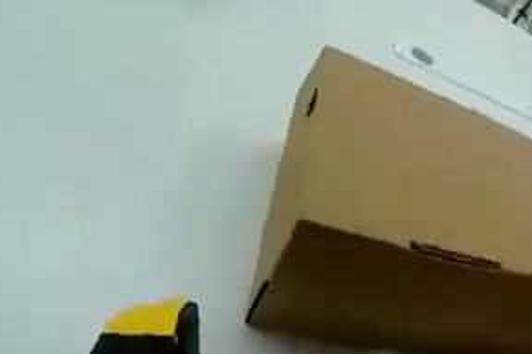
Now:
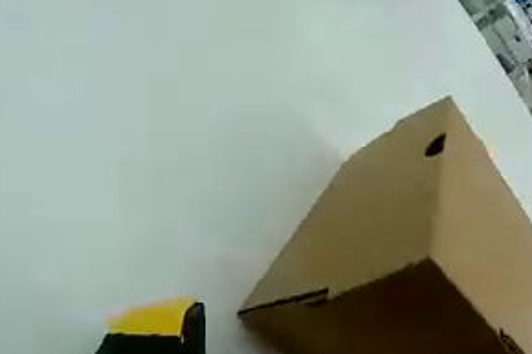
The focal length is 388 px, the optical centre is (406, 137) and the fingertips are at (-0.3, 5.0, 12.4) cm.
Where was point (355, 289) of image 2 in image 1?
[284, 258]
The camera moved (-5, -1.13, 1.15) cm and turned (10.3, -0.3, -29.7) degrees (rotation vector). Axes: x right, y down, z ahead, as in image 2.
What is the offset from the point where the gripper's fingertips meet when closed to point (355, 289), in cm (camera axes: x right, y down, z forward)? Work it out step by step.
In image 1: (284, 258)
Lens distortion: large, but it mostly cancels out here
Corrected for the turn = (284, 258) rotated by (-10.3, 0.3, 29.7) degrees = (214, 253)
Shift in x = 214 - 355 = -141 px
Pixels from centre = 214 - 406 = -192 px
Depth = (focal length * move right - pixels from centre * move ahead) / shift = (388 * (-5) - (-192) * 1.15) / (-141) = (-1940 - (-220.8)) / (-141) = -1719.2 / (-141) = 12.2 cm
Right of the camera ≈ -1.7 cm
Down from the camera ≈ 5.1 cm
From the fingertips = (right, down, depth) - fingertips = (-1.7, 5.1, 12.2) - (-0.3, 5.0, 12.4) = (-1.4, 0.1, -0.2) cm
Would the fingertips close on that exact spot? yes
